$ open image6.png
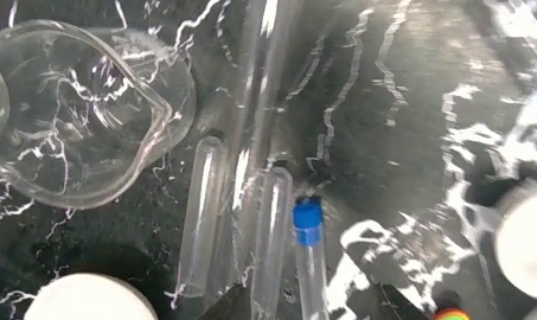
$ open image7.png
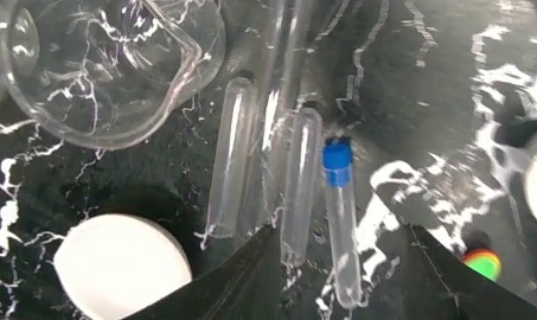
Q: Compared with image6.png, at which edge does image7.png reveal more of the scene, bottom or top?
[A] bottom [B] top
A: [A] bottom
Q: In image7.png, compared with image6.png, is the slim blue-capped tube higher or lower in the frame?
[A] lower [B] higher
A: [B] higher
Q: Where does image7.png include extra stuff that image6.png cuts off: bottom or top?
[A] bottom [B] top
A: [A] bottom
